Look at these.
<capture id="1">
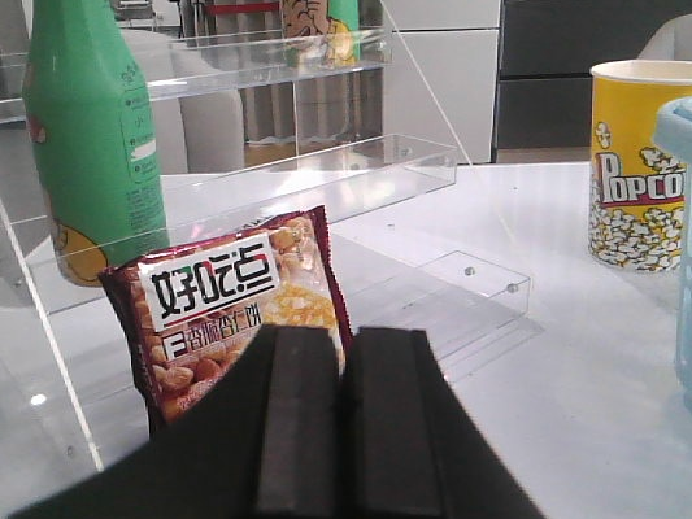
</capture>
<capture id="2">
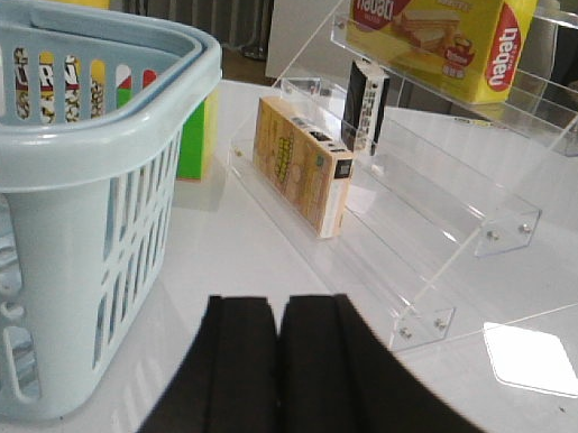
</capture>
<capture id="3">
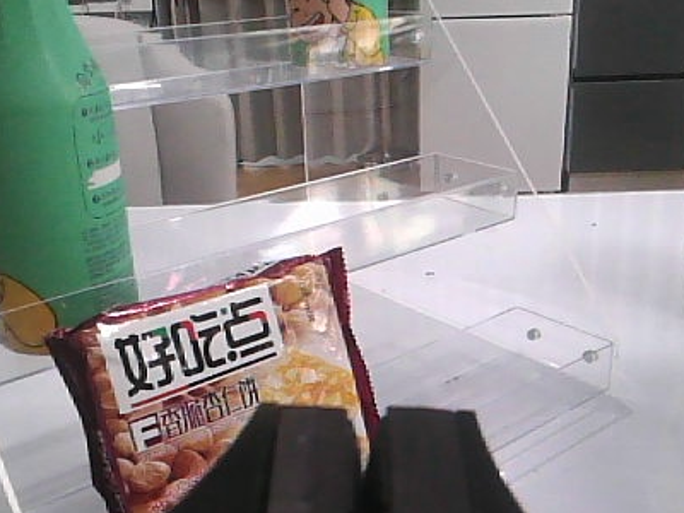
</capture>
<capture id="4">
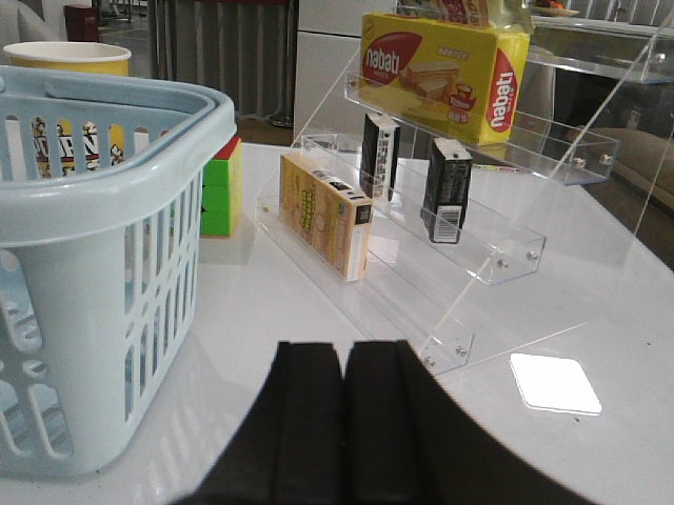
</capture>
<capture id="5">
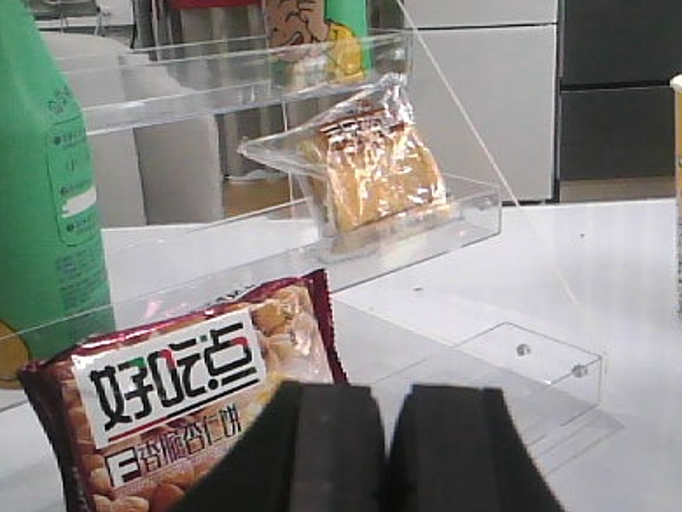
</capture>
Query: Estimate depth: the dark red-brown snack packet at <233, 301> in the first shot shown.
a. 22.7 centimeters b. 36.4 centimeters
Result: b
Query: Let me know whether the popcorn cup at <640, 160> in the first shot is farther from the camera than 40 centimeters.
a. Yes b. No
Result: a
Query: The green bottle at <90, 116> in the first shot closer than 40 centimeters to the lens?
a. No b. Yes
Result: b
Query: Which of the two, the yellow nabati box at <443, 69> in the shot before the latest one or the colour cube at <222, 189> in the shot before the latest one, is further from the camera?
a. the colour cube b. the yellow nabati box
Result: a
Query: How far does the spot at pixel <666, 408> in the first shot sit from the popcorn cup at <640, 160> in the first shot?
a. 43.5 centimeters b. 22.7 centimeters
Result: b
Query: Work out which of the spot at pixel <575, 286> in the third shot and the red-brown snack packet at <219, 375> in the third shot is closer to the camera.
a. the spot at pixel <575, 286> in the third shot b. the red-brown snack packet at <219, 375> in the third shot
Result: b
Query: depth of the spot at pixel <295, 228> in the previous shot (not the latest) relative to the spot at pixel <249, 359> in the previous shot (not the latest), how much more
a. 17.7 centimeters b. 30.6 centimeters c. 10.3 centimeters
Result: a
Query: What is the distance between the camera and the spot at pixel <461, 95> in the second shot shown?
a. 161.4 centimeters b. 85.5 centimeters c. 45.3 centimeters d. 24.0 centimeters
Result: c
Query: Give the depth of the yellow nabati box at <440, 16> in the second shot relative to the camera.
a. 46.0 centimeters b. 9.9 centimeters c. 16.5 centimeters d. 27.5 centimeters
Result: a
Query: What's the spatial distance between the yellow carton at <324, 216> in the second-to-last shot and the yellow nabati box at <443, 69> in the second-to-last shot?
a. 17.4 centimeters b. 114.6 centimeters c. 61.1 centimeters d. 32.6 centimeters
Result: a
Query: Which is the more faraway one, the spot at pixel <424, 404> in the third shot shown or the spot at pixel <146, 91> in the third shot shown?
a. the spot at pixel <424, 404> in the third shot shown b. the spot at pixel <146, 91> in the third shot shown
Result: a
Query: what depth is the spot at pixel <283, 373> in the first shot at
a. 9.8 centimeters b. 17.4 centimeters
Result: a
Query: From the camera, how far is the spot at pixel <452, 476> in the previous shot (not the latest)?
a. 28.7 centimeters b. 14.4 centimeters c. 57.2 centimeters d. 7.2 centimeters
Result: d
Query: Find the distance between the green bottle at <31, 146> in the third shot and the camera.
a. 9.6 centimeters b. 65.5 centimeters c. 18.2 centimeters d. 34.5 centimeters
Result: d
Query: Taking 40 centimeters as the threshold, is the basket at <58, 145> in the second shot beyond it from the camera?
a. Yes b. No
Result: b
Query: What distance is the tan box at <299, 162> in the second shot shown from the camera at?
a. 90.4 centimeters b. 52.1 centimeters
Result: b
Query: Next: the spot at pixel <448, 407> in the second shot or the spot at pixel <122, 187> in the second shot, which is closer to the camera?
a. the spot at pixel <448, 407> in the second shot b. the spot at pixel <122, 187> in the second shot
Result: a
